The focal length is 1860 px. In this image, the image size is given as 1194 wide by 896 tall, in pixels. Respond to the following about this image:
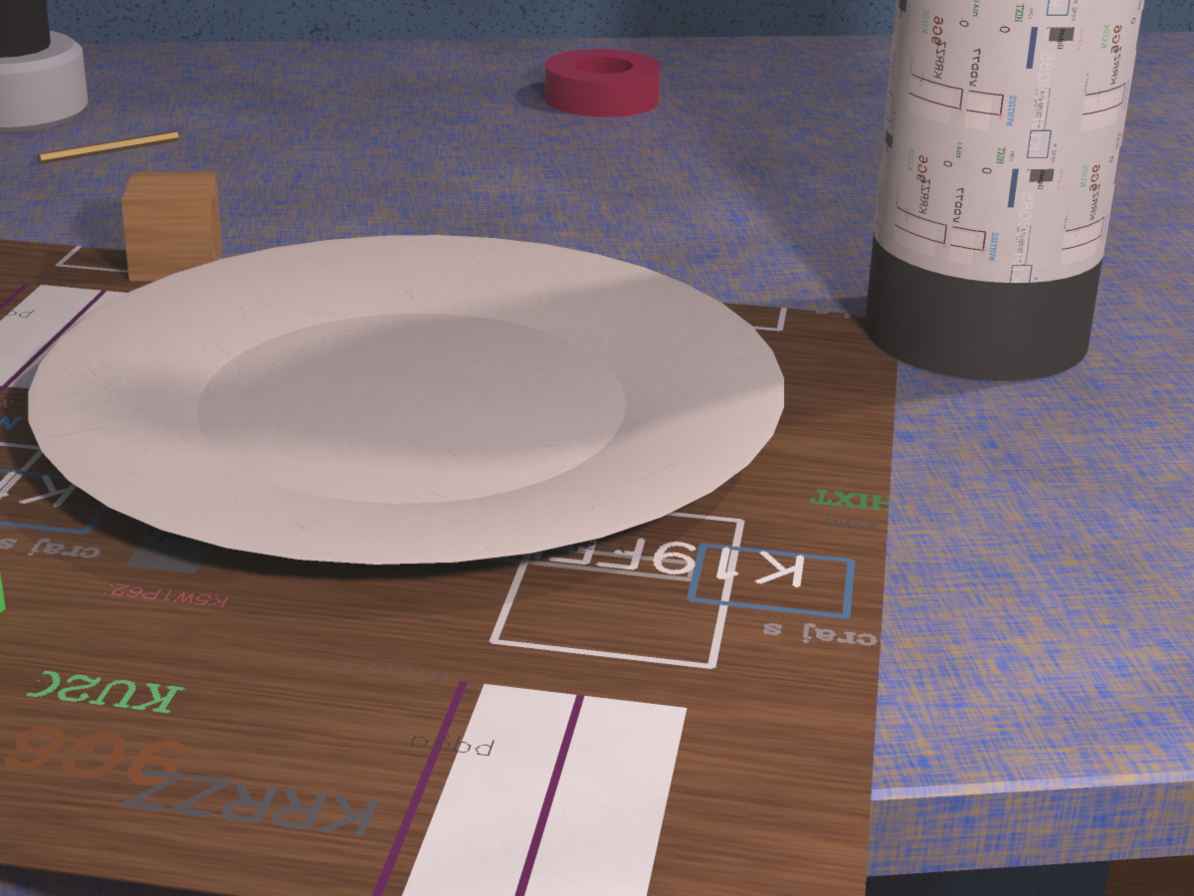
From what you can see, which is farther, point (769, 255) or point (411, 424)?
point (769, 255)

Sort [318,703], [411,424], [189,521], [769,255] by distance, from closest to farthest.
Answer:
[318,703], [189,521], [411,424], [769,255]

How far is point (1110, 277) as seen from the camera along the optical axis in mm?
799

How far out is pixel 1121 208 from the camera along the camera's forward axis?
875 mm

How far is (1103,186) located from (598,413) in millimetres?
205

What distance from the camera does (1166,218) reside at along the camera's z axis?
2.836 feet

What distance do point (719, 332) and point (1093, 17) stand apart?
0.570 feet

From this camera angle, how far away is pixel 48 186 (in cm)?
86.7

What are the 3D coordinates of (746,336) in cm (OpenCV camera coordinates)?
(5.6, -4.2, 69.8)

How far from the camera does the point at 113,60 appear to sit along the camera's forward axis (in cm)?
105.0

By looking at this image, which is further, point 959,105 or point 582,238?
point 582,238

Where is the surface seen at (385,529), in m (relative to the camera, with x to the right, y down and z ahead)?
(-0.065, 0.025, 0.572)

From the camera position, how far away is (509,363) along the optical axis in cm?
69.7

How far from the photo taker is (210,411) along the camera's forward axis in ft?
2.153

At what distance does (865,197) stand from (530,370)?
257 millimetres

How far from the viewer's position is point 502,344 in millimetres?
712

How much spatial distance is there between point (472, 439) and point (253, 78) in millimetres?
458
